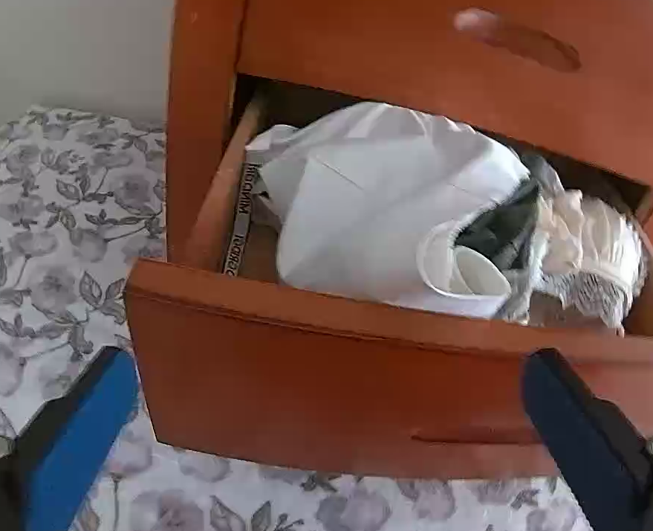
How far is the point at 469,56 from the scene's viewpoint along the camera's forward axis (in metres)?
0.270

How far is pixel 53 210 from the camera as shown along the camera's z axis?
51.8cm

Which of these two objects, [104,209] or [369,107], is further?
[104,209]

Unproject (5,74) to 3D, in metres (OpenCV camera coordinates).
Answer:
(-0.600, -0.337, 0.638)

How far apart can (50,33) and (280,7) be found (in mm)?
596

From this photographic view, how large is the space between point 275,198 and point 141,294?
0.129 m

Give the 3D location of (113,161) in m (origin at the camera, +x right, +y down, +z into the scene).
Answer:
(-0.318, -0.150, 0.614)

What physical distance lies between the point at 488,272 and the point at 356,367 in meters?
0.074

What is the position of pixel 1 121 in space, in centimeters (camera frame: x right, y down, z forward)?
(-64.7, -26.8, 70.5)

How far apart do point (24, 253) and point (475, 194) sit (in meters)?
0.498

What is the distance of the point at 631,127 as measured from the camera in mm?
292

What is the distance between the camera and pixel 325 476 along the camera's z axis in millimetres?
381

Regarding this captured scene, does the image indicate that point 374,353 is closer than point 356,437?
Yes

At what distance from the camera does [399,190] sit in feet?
0.779

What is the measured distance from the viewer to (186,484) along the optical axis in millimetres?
346

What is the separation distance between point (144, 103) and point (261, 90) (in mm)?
447

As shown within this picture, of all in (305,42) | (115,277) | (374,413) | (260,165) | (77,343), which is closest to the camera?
(374,413)

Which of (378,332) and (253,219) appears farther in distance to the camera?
(253,219)

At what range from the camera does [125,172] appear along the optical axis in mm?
601

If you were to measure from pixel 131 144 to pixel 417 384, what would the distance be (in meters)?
0.622

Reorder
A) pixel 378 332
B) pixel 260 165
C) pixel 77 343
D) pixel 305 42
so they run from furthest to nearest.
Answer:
pixel 77 343, pixel 260 165, pixel 305 42, pixel 378 332

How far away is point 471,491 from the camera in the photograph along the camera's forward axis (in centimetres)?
39.5

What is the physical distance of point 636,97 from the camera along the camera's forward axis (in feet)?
0.901
